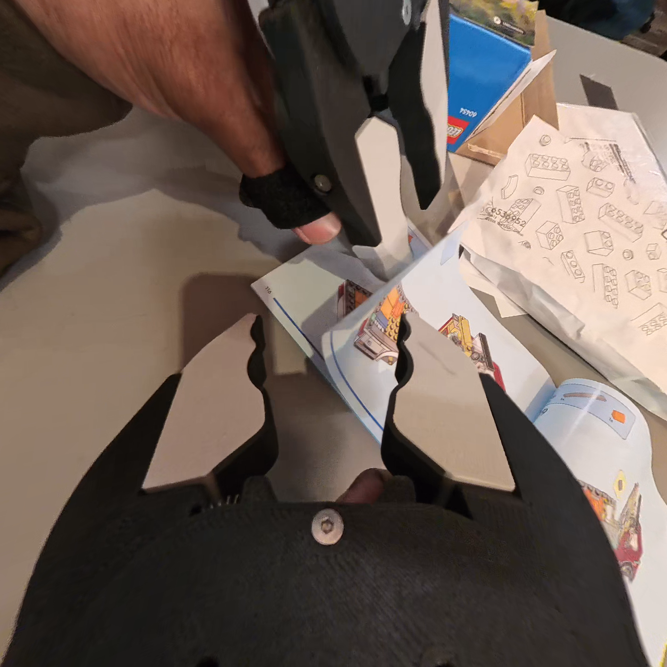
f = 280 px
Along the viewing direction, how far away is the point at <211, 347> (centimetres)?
Looks like 10.2 cm.
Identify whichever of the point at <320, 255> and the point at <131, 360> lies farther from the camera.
The point at <320, 255> is farther.
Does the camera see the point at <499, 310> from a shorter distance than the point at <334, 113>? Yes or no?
No.
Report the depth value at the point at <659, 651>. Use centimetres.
Roughly 18.0 cm.
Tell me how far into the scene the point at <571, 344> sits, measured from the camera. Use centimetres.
The point at <571, 344> sits about 20.8 cm away.
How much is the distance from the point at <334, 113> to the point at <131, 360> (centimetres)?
About 14.9 cm.
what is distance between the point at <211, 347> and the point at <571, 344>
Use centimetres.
They're about 24.5 cm apart.
